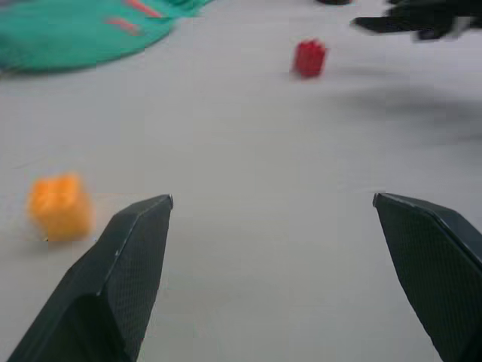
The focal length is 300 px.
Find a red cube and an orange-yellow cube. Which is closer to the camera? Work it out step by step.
Red cube: at (310, 56), depth ≈ 39.8 cm
Orange-yellow cube: at (59, 207), depth ≈ 20.5 cm
Comparison: 20.5 < 39.8
Closer to the camera: orange-yellow cube
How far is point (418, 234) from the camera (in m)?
0.077
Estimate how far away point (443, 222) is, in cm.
6.9
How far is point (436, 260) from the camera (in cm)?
7.0
